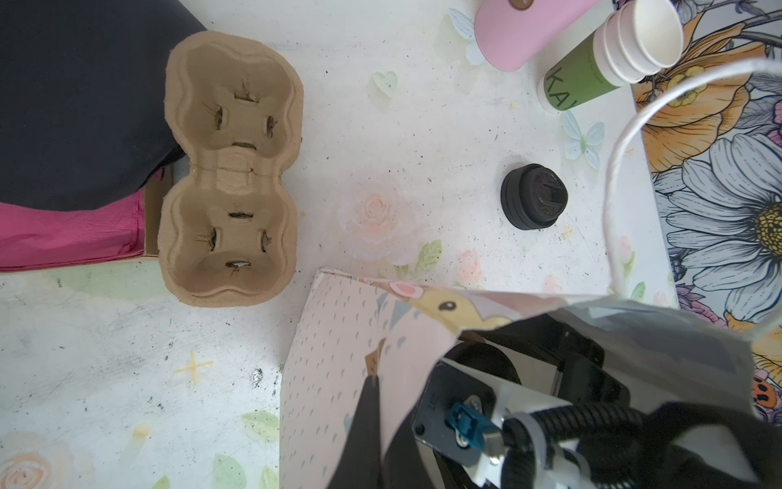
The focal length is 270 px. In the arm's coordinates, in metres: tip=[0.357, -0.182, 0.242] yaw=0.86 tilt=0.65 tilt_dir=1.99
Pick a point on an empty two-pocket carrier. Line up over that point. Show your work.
Empty two-pocket carrier: at (230, 169)
Going straight down, the gripper lands at: (354, 360)
Error right in the picture ≈ -0.080 m
Error up in the picture ≈ 0.119 m
Picture right, in the arm's axes = (cos(yaw), sin(yaw)) = (cos(0.86), sin(0.86)) = (0.652, 0.758)
Picture up, in the arm's axes = (-sin(yaw), cos(yaw)) = (-0.758, 0.652)
Move = error right · picture right + error up · picture up = -0.080 · (0.652, 0.758) + 0.119 · (-0.758, 0.652) = (-0.142, 0.017) m
Goal = tip + move = (0.357, -0.182) + (-0.142, 0.017) = (0.215, -0.165) m
Distance to move = √((-0.142)² + 0.017²) = 0.143 m
Lined up before the move (within 0.02 m)? 0.143 ≥ 0.02, so no
